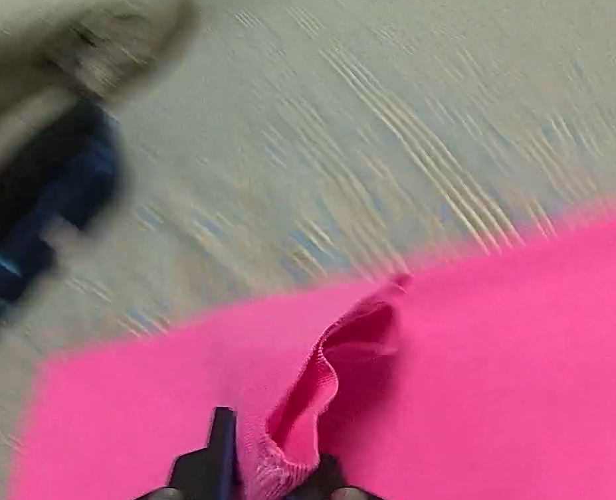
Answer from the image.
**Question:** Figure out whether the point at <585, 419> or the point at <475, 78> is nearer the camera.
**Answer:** point at <585, 419>

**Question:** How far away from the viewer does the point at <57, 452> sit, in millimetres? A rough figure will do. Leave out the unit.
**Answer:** 196

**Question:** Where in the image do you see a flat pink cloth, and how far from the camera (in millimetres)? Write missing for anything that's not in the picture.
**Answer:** <553, 413>, 129 millimetres

